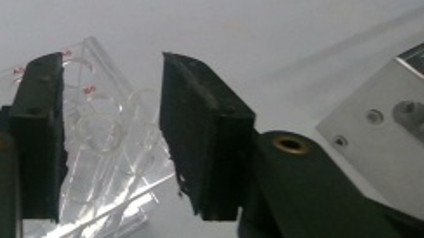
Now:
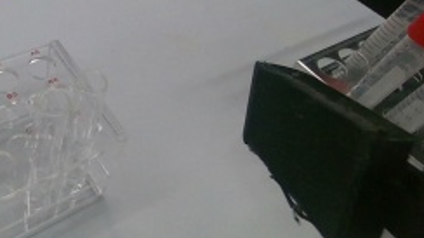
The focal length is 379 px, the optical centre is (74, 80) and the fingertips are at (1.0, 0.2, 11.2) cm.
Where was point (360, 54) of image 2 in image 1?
out of view
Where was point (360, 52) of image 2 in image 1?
out of view
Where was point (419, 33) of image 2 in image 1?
out of view
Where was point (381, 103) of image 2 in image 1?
out of view
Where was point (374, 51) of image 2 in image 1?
out of view
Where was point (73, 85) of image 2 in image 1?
[115, 95]
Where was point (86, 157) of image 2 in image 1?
[134, 186]
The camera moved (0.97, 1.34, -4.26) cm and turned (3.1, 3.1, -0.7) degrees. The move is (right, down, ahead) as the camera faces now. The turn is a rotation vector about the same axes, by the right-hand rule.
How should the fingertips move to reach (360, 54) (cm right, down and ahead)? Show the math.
Match in image 1: out of view, so can't triangulate
Estimated depth ≈ 25.8 cm
Right of the camera ≈ 19.7 cm
Down from the camera ≈ -1.8 cm
Offset = (right, down, depth) - fingertips = (19.7, -1.8, 25.8) - (1.0, 0.2, 11.2) = (18.7, -2.0, 14.6) cm
Between the fingers? no
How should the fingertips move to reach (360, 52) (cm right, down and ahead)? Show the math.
Match in image 1: out of view, so can't triangulate
Estimated depth ≈ 25.9 cm
Right of the camera ≈ 19.8 cm
Down from the camera ≈ -1.9 cm
Offset = (right, down, depth) - fingertips = (19.8, -1.9, 25.9) - (1.0, 0.2, 11.2) = (18.8, -2.1, 14.7) cm
Between the fingers? no
